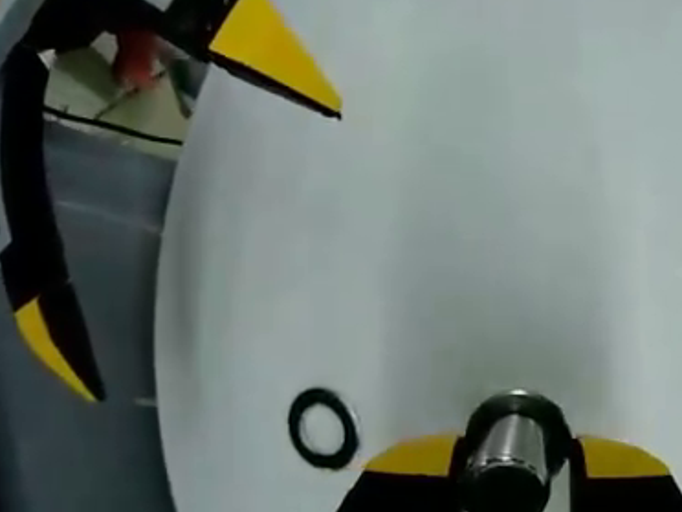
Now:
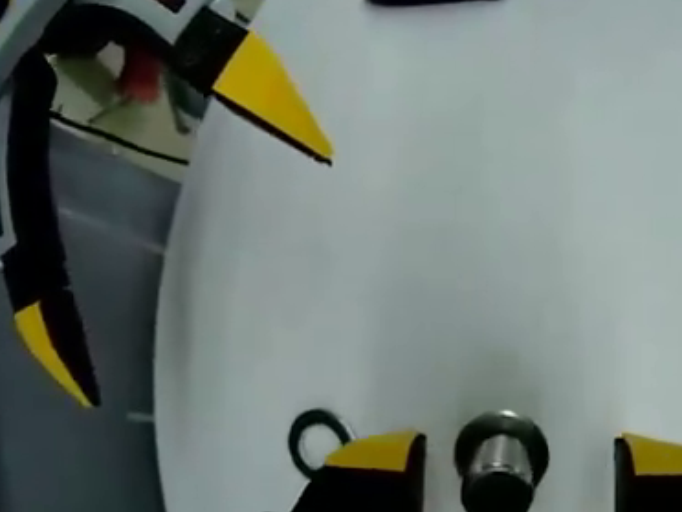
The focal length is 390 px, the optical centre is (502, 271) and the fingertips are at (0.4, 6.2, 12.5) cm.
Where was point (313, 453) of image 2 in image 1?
[315, 434]
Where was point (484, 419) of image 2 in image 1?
[496, 400]
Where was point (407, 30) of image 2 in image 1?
out of view
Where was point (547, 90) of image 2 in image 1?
[556, 40]
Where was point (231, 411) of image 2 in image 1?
[234, 393]
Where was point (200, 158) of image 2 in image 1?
[197, 133]
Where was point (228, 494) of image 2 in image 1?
[236, 480]
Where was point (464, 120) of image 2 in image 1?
[471, 74]
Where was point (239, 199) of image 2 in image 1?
[238, 171]
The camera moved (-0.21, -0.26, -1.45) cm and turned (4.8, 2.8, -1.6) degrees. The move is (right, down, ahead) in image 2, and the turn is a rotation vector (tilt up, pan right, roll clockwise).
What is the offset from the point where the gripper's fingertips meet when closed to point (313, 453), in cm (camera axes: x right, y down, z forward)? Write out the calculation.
In image 1: (315, 434)
Lens distortion: too large to triangulate
Estimated depth ≈ 14.8 cm
Right of the camera ≈ -8.6 cm
Down from the camera ≈ 8.3 cm
Offset = (right, down, depth) − fingertips = (-8.6, 8.3, 14.8) − (0.4, 6.2, 12.5) = (-9.0, 2.1, 2.3) cm
If I closed now, would that point be between the fingertips? no
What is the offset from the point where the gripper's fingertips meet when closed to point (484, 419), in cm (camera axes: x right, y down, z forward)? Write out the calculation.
In image 1: (496, 400)
Lens distortion: too large to triangulate
Estimated depth ≈ 13.5 cm
Right of the camera ≈ -0.7 cm
Down from the camera ≈ 5.4 cm
Offset = (right, down, depth) − fingertips = (-0.7, 5.4, 13.5) − (0.4, 6.2, 12.5) = (-1.1, -0.8, 1.0) cm
If I closed now, would that point be between the fingertips? maybe
